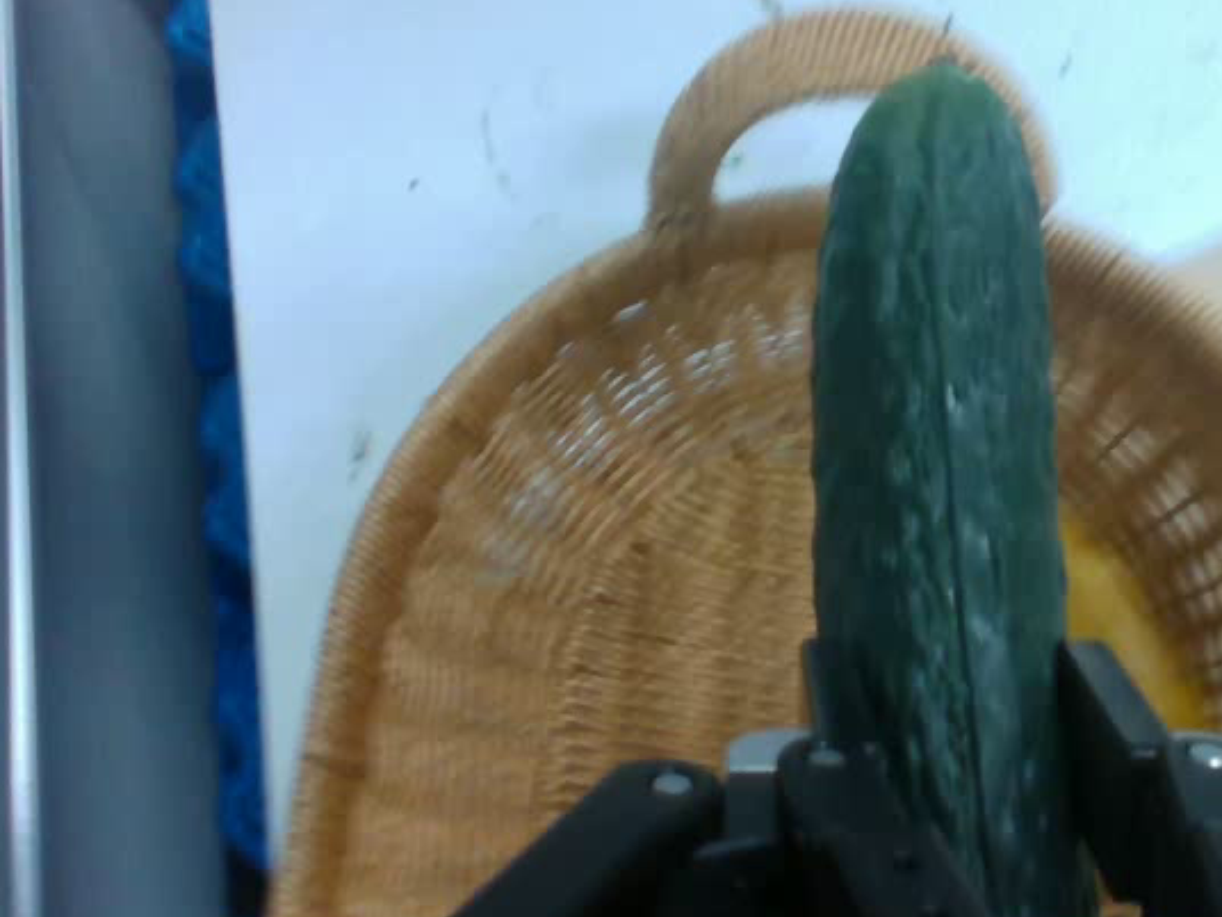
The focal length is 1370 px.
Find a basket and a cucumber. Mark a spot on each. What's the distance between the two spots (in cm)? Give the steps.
Basket: pixel (546, 674), depth ≈ 41.5 cm
Cucumber: pixel (940, 448), depth ≈ 16.6 cm
Difference across the image ≈ 10.4 cm
Depth difference = 41.5 - 16.6 = 24.9 cm
Distance = √(difference across the image² + depth difference²) = √(10.4² + 24.9²) = 27.0 cm
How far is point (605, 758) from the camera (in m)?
0.409
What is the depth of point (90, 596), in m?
0.612
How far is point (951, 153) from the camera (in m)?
0.177
